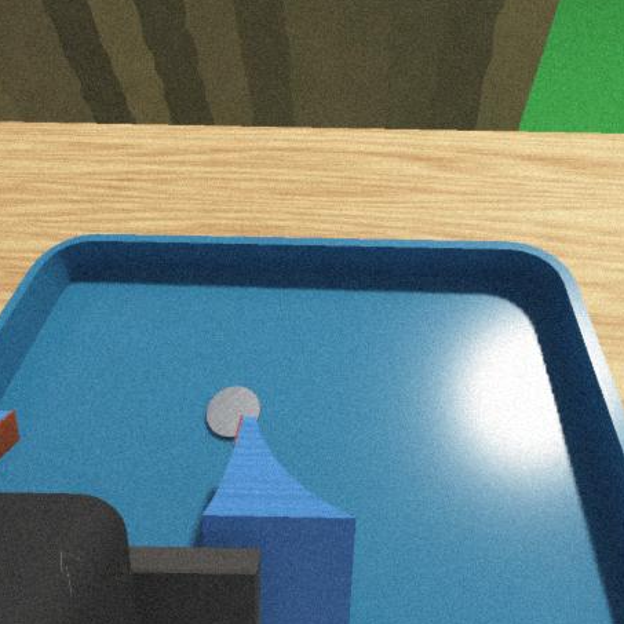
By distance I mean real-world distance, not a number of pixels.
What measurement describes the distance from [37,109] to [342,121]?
46.4cm

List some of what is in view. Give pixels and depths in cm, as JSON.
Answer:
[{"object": "coin", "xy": [230, 409], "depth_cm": 18.1}, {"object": "tray", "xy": [368, 416], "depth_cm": 17.8}]

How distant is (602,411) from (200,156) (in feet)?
0.867

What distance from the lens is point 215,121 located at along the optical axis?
0.644m

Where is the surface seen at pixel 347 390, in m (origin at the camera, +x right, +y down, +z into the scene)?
(0.015, 0.032, 0.185)

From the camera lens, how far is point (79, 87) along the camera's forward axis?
2.062ft

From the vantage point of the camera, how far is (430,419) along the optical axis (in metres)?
0.176

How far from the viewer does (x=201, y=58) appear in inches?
22.50

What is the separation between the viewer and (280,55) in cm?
55.5

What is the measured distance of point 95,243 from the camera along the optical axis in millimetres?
220

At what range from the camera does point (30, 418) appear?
186mm

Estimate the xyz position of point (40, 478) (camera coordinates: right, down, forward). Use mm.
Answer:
(-101, 62, 171)

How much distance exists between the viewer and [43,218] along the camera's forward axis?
0.268 m
